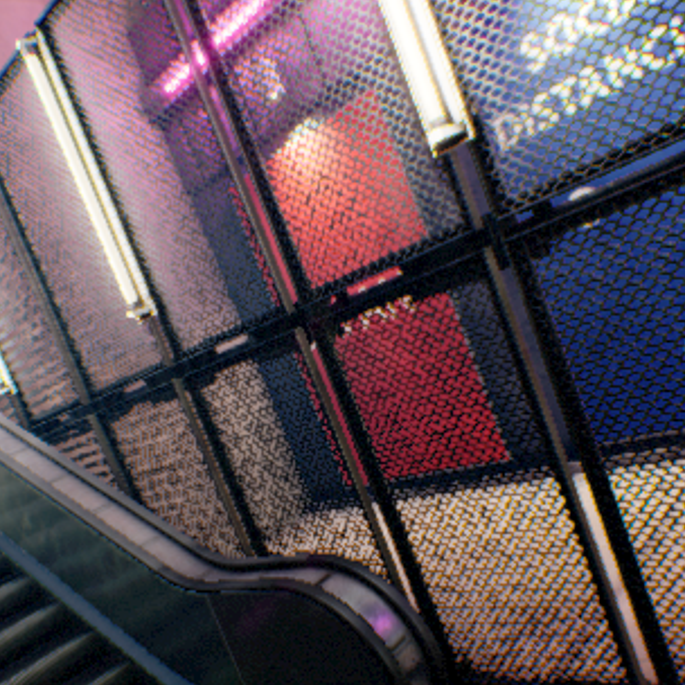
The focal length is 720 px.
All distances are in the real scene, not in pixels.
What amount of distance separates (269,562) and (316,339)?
1.39 m

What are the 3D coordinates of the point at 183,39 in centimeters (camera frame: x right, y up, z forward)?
(-88, 162, 414)

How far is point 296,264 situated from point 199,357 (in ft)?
4.66

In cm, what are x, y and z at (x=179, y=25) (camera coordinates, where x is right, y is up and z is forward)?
(-91, 170, 414)

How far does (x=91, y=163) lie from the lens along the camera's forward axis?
487cm

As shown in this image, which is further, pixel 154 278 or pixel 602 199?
pixel 154 278

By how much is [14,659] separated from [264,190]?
3935 mm

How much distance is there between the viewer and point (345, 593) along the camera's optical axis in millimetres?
3730

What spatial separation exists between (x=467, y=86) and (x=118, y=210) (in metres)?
2.64

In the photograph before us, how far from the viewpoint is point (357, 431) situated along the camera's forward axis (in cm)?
412

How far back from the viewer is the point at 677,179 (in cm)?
281

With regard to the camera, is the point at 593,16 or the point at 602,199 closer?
the point at 602,199

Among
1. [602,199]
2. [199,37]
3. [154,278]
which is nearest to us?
[602,199]

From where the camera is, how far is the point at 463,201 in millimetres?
3321

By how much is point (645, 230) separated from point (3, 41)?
24.9ft

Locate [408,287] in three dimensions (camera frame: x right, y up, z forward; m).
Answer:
(0.32, 0.25, 3.65)

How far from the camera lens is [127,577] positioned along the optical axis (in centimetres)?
477

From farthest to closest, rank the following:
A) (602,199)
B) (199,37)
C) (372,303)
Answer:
1. (199,37)
2. (372,303)
3. (602,199)

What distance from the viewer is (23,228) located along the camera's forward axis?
18.9ft

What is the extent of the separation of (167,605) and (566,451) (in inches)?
192

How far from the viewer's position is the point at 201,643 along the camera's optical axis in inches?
173

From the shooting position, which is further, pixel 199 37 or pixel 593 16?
pixel 593 16

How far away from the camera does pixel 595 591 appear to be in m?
3.41
